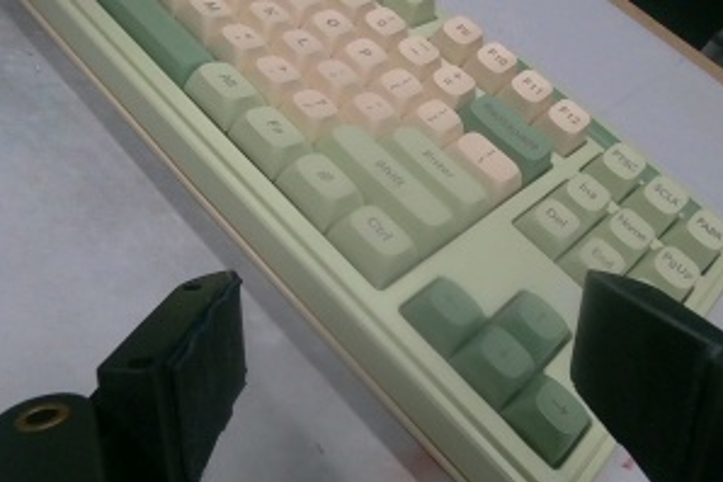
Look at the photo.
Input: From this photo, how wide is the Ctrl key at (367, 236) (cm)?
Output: 2.2 centimetres.
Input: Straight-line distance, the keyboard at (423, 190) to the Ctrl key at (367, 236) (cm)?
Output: 2.8 centimetres.
